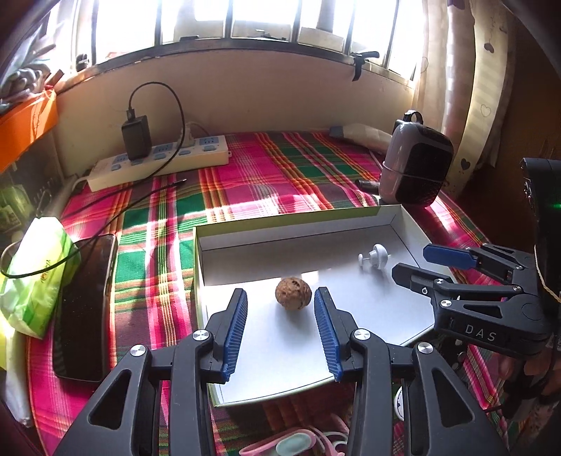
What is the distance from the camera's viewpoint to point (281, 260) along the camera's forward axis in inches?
8.18

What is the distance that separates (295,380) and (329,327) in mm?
83

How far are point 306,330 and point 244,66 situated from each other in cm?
45.2

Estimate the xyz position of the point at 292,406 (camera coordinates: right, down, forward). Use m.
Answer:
(0.009, 0.121, 0.121)

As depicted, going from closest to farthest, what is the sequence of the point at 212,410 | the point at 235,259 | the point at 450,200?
the point at 212,410 → the point at 235,259 → the point at 450,200

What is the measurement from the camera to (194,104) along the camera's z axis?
0.345m

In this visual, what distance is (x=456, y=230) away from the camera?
290mm

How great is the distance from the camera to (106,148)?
1.017 feet

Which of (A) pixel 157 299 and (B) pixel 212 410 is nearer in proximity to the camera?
(B) pixel 212 410

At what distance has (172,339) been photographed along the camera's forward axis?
0.473 ft

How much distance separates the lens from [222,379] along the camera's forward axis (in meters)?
0.064

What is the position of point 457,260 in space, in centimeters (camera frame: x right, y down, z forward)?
(16.3, 2.0, 14.9)

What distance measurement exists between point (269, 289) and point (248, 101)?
15.35 inches

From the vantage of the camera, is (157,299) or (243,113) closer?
(157,299)

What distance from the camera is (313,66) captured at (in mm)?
360

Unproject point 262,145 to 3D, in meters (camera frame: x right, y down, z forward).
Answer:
(-0.035, -0.183, 0.397)

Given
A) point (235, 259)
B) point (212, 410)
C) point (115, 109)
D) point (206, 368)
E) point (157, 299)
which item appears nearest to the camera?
point (206, 368)

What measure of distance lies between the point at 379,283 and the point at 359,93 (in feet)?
1.594

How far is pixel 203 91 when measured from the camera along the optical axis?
33.3 centimetres

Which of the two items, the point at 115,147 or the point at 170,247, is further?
the point at 115,147

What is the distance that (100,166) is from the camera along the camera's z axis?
26.7cm

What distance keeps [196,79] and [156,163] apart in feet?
0.636

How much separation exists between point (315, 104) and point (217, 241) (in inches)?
16.48
